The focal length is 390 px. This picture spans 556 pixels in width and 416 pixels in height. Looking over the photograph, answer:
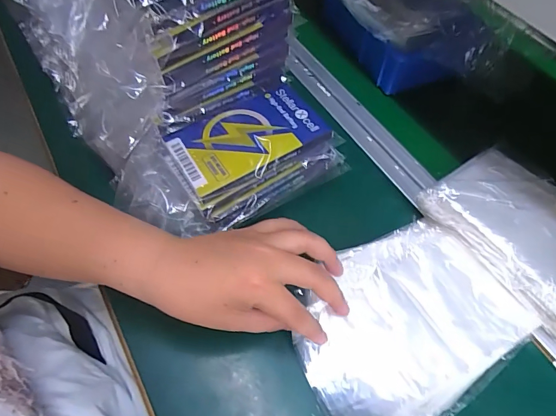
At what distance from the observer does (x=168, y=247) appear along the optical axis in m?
0.278

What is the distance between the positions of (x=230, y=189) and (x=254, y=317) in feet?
0.351

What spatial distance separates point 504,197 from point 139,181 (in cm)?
33.2

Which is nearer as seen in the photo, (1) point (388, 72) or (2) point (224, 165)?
(2) point (224, 165)

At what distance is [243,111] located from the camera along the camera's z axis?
0.366 meters

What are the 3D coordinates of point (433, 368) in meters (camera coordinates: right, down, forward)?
(0.119, 0.123, 0.299)

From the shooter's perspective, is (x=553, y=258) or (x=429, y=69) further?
(x=429, y=69)

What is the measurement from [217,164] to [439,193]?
0.656 feet

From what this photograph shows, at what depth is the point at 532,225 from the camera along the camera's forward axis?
340 millimetres

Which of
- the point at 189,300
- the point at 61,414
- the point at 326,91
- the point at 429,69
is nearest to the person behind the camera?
the point at 189,300

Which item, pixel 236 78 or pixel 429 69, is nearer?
pixel 236 78

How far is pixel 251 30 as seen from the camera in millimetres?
335

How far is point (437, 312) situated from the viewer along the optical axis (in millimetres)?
322

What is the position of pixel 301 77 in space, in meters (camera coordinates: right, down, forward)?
(0.030, -0.170, 0.509)

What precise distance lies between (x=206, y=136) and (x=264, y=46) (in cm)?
9.7

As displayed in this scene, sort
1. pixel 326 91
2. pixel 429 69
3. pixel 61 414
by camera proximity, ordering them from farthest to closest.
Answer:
pixel 326 91, pixel 429 69, pixel 61 414

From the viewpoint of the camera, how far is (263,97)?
37.6cm

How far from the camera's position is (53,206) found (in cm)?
29.4

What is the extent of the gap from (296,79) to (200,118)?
189 mm

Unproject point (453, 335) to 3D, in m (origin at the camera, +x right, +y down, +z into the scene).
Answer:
(0.140, 0.102, 0.313)

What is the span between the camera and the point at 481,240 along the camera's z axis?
1.117 feet

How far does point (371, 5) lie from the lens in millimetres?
418
